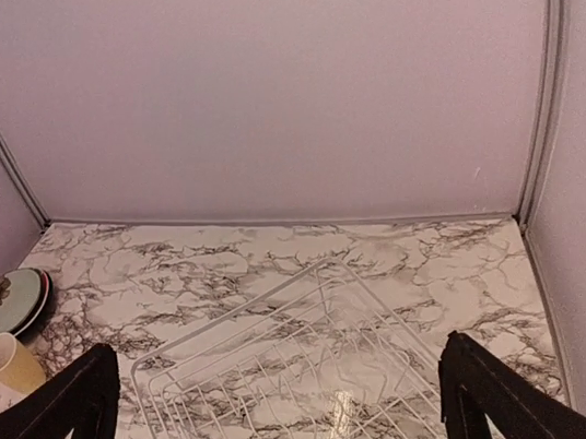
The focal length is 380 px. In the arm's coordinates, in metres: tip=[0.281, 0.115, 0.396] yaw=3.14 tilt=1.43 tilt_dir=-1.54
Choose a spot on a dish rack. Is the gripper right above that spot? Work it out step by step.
Dish rack: at (312, 360)
Going straight down, the gripper lands: below the picture
Gap right in the picture ≈ -0.021 m
Gap up in the picture ≈ 0.207 m
Picture right, in the arm's axes = (cos(yaw), sin(yaw)) = (cos(3.14), sin(3.14)) = (-1.000, 0.002)
Picture up, in the arm's axes = (-sin(yaw), cos(yaw)) = (-0.002, -1.000)
Move = gap right × picture right + gap up × picture up = -0.021 × (-1.000, 0.002) + 0.207 × (-0.002, -1.000) = (0.021, -0.207) m
Target = tip + move = (0.281, 0.115) + (0.021, -0.207) = (0.302, -0.092) m
Distance to move = √(0.021² + (-0.207)²) = 0.208 m
Lined up (within 0.02 m)? 0.208 ≥ 0.02, so no
